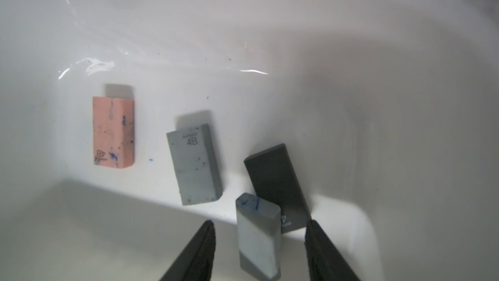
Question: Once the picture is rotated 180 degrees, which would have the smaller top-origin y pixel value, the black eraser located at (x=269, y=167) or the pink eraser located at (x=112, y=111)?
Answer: the black eraser

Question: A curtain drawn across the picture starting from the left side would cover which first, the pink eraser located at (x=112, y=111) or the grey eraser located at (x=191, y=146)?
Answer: the pink eraser

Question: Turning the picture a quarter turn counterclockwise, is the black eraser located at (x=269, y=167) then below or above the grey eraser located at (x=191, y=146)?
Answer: above

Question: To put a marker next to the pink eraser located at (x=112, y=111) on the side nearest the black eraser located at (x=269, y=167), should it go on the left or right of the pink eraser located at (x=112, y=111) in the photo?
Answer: right

